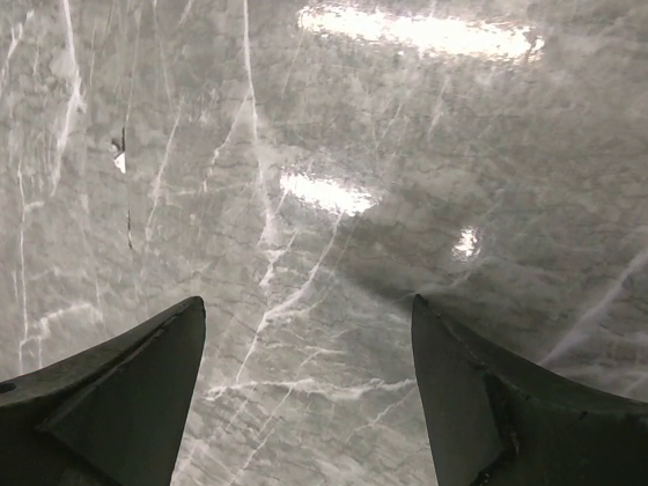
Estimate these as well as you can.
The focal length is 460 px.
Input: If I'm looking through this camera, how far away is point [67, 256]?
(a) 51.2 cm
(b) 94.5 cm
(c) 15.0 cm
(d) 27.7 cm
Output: d
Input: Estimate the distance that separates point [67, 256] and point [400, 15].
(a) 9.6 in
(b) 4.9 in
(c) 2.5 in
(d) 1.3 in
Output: a
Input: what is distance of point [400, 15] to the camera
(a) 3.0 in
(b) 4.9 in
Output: b
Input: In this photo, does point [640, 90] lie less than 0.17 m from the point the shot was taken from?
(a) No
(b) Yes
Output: b
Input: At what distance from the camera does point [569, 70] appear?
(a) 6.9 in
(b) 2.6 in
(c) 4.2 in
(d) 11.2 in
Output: c
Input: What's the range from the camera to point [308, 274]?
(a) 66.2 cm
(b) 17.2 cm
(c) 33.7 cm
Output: b
